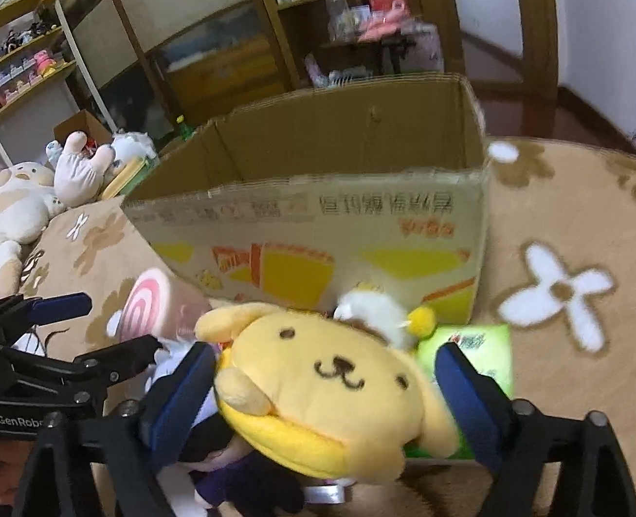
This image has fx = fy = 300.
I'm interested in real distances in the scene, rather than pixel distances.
Say how far the point at column 520, row 165 is from the point at column 509, row 293. Roughly is fine. Reply in plain English.
Answer: About 163 mm apart.
Say which is nearer to the lens: the point at column 405, row 204 or the point at column 128, row 241. Reply in plain English.
Answer: Closer: the point at column 405, row 204
Please report the distance between the lens and the point at column 509, row 293. Roughly is fine. Reply in plain English.
Answer: It's roughly 174 mm from the lens.
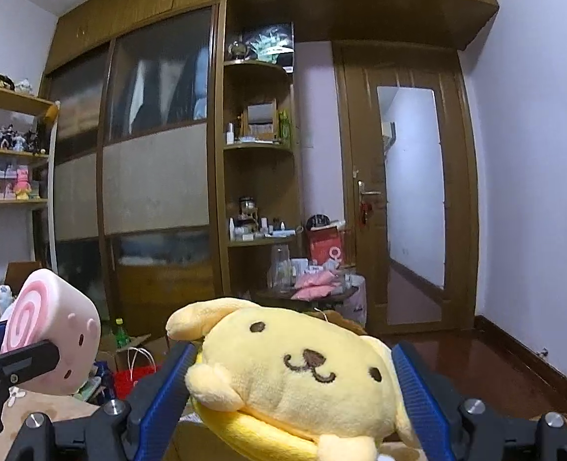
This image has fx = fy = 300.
Say how far the point at column 254, row 443 is from the point at column 368, row 106. Roughly is fine. Reply in plain English.
Answer: About 2048 mm apart.
Say which is nearer to the lens: the point at column 254, row 443 or the point at column 545, row 376. Reply in plain English.
Answer: Closer: the point at column 254, row 443
Please report the distance between the lens and the point at column 464, row 37. Roughly is fine. Reply in plain English.
Answer: It's roughly 1543 mm from the lens.
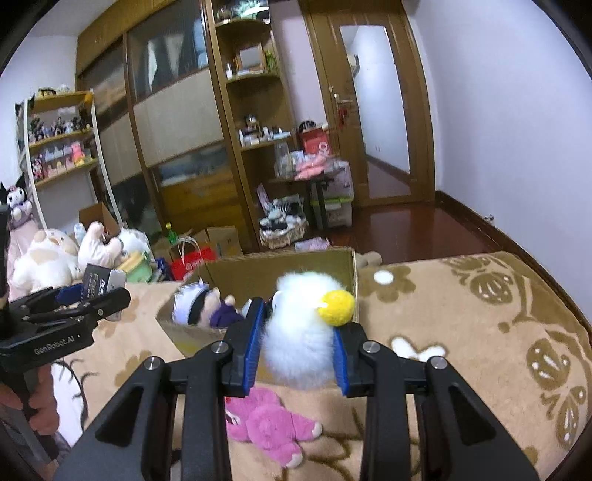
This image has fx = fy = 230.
Say how far the point at column 245, row 88 is from the point at column 187, row 197. Roughly is fine. Reply in plain English.
Answer: About 852 mm apart.
Say which is nearer to the lens: the point at column 378, row 351 or the point at column 410, row 99. Reply in plain English.
Answer: Closer: the point at column 378, row 351
Please report the distance between the lens and the point at column 377, row 162. Roughly is fine. Reply in plain English.
Answer: It's roughly 1784 mm from the lens.
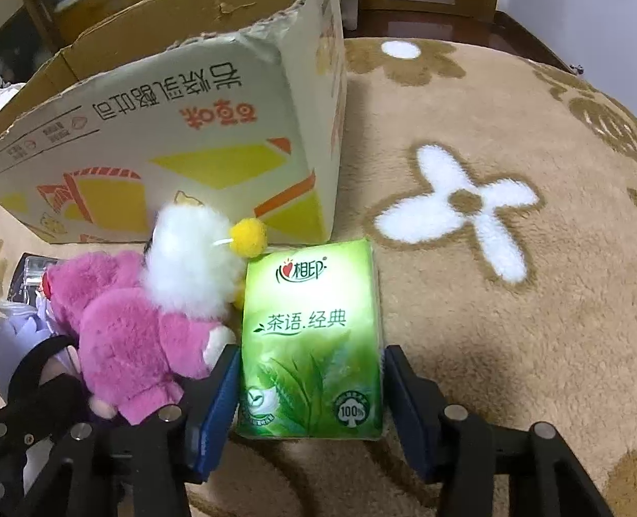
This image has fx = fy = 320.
Say how far the point at column 79, row 213 is from the point at column 420, row 400. Roughly is fine. Reply in plain English.
Answer: About 197 mm apart.
Say which is nearer to the lens: the point at column 309, row 506 or the point at column 79, row 213. Reply in plain English.
Answer: Closer: the point at column 309, row 506
Please report the distance between the lens and the point at column 264, row 255. Roughly is fine. Reply in plain English.
Answer: It's roughly 128 mm from the lens.
